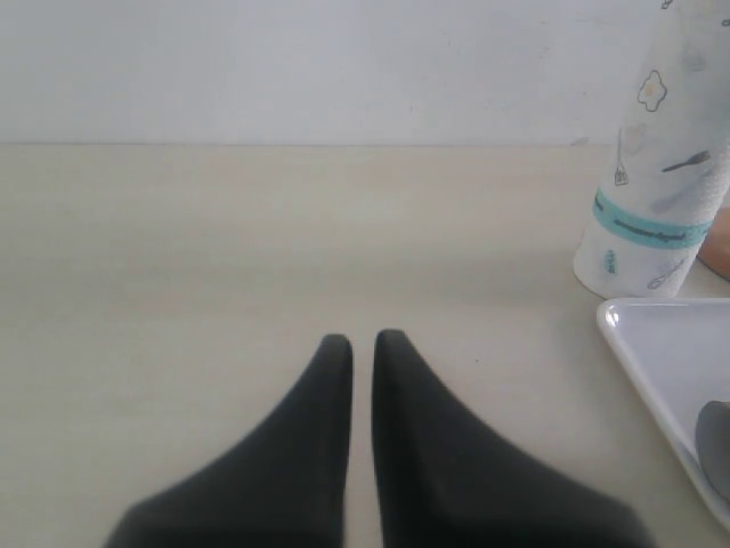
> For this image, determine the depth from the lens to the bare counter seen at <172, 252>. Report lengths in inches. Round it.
19 in.
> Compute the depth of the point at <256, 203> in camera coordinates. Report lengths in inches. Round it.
22 in.
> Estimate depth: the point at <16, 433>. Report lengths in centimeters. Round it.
32 cm.
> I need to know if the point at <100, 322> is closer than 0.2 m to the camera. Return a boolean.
False
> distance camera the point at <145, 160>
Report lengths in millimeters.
627 mm.
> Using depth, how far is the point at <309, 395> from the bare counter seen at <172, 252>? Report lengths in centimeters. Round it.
42 cm.
